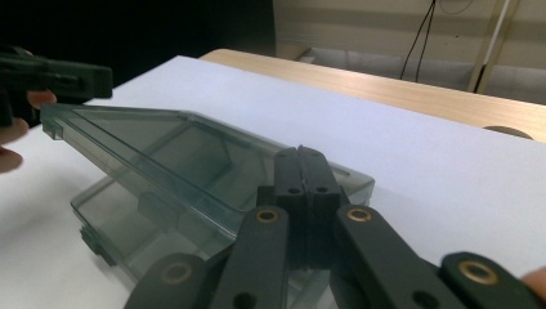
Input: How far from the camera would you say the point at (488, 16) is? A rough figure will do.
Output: 110cm
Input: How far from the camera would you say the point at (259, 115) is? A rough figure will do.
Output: 35cm
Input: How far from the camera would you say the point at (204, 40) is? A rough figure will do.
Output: 101cm
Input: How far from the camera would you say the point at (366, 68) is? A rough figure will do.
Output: 163cm
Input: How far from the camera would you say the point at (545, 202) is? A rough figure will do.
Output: 20cm
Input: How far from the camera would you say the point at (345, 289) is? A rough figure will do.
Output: 7cm
